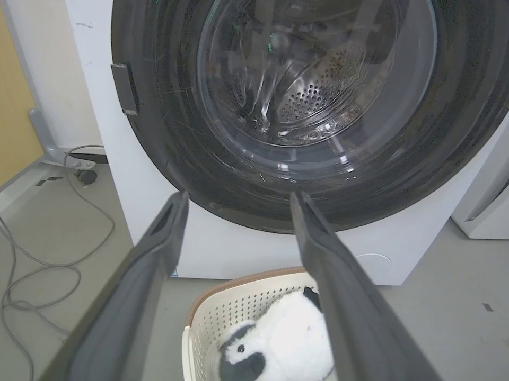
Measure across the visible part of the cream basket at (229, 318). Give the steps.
True size ≈ 22.3 cm
Endpoints: (182, 362), (283, 269)
Apparent size = √((283 − 182)² + (362 − 269)²) = 137 px
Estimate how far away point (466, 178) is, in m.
0.41
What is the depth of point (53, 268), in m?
0.66
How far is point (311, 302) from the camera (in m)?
0.46
